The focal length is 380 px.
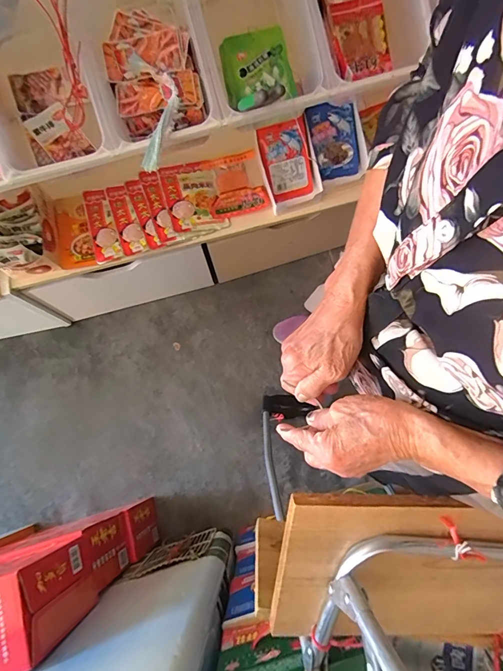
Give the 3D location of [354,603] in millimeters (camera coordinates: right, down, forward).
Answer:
(91, 235, 331)

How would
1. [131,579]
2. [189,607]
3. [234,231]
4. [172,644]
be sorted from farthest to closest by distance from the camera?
[234,231], [131,579], [189,607], [172,644]

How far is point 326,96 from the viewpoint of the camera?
26.57 inches

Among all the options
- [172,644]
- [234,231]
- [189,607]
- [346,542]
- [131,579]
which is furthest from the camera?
[234,231]

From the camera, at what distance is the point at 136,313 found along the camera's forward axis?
1249 mm

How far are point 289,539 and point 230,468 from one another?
81.4cm

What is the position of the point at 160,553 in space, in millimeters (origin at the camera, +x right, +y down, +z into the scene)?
(-219, 526, 910)

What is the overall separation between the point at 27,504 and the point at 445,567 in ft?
3.87

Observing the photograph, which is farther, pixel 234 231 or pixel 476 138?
pixel 234 231

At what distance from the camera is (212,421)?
117.9 cm

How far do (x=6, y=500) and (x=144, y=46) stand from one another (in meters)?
1.25

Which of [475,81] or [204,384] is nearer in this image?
[475,81]

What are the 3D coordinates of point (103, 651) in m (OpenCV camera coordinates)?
(-0.200, 0.427, 0.509)

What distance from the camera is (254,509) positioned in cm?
111.1

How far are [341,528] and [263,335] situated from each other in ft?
2.86

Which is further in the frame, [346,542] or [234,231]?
[234,231]

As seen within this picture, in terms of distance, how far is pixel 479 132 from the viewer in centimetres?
17.8

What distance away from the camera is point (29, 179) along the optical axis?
2.271 ft

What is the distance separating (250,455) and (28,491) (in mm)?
681

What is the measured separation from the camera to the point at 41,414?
1215 mm

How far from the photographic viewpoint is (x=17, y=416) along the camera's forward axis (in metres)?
1.21

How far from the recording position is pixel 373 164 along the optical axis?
338 millimetres

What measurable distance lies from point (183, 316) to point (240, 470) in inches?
20.61
